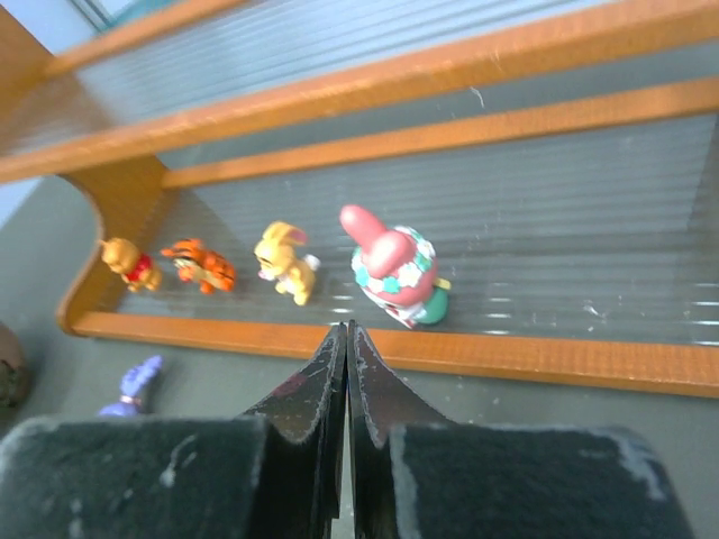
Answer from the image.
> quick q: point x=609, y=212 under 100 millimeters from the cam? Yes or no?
No
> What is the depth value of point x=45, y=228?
578 millimeters.
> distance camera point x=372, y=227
Around 208 millimeters.
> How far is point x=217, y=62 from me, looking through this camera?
The depth is 229 millimeters.
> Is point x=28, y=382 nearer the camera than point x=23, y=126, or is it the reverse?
It looks like point x=23, y=126 is nearer.
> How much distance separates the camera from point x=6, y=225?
645 millimeters or so.
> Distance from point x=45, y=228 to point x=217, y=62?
Estimated: 491 millimeters.
